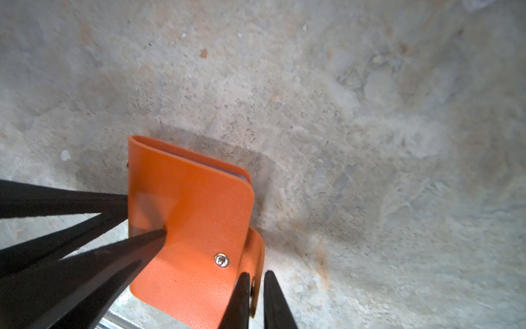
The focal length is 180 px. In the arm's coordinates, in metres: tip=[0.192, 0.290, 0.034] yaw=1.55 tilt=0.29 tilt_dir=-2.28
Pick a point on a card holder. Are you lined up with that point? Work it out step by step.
Card holder: at (193, 213)
Spot straight below the gripper: (256, 267)
Error right in the picture: about -0.033 m
Error up in the picture: about 0.030 m
Picture right, in the arm's axes = (cos(yaw), sin(yaw)) = (cos(1.55), sin(1.55)) = (0.021, 1.000)
Picture up, in the arm's axes = (-sin(yaw), cos(yaw)) = (-1.000, 0.021)
Move = error right * picture right + error up * picture up = -0.033 * (0.021, 1.000) + 0.030 * (-1.000, 0.021) = (-0.031, -0.032) m
Goal = tip + move = (0.192, 0.290) + (-0.031, -0.032) = (0.161, 0.258) m
Length of the move = sqrt((-0.031)^2 + (-0.032)^2) = 0.045 m
Lined up (within 0.02 m)? 0.045 >= 0.02, so no
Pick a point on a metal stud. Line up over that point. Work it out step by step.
Metal stud: at (221, 260)
Spot straight below the gripper: (256, 267)
Error right in the picture: about -0.019 m
Error up in the picture: about 0.005 m
Picture right, in the arm's axes = (cos(yaw), sin(yaw)) = (cos(1.55), sin(1.55)) = (0.021, 1.000)
Picture up, in the arm's axes = (-sin(yaw), cos(yaw)) = (-1.000, 0.021)
Move = error right * picture right + error up * picture up = -0.019 * (0.021, 1.000) + 0.005 * (-1.000, 0.021) = (-0.005, -0.019) m
Goal = tip + move = (0.192, 0.290) + (-0.005, -0.019) = (0.187, 0.271) m
Length of the move = sqrt((-0.005)^2 + (-0.019)^2) = 0.01965 m
Lined up to begin with (within 0.02 m)? 0.01965 < 0.02, so yes
